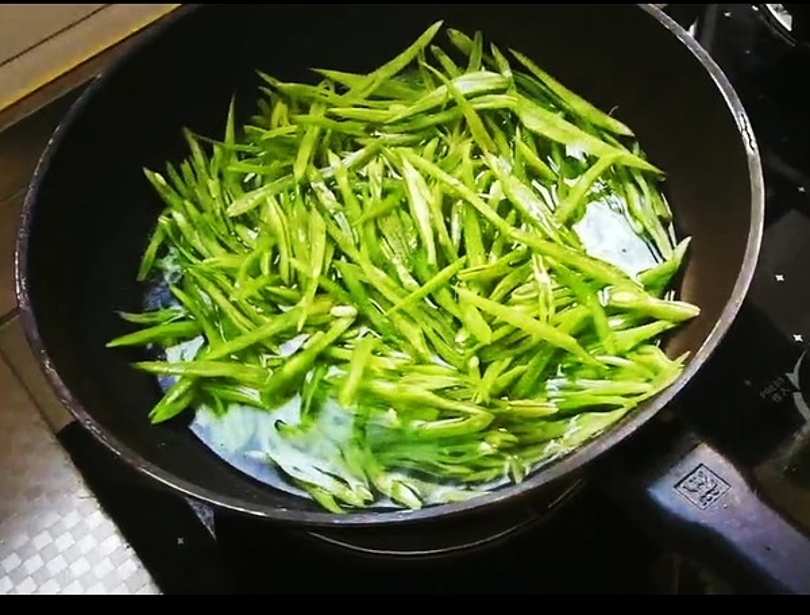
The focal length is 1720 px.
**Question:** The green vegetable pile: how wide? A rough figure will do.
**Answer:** Approx. 9 inches.

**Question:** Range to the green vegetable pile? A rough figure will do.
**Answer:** Approx. 27 inches.

